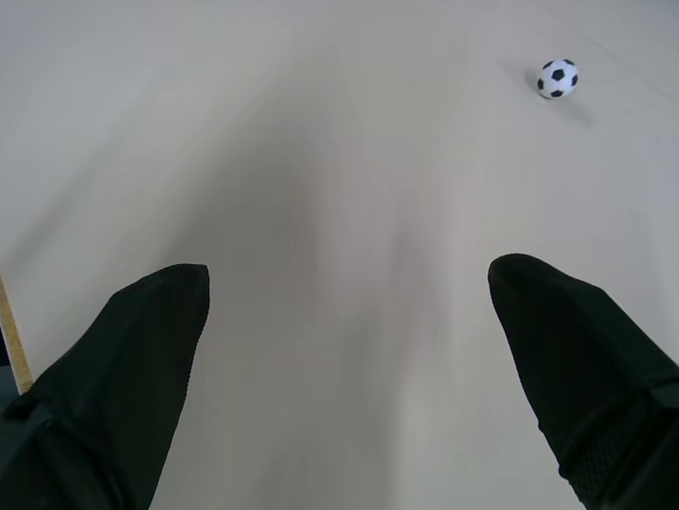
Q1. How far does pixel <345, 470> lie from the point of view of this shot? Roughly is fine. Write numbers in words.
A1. One hundred twenty-four millimetres

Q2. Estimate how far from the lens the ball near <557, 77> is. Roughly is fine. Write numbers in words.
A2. Two hundred sixty-two millimetres

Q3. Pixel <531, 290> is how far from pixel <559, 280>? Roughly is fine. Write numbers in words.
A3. Six millimetres

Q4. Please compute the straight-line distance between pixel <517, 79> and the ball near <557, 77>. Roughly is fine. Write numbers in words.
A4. Twenty-seven millimetres

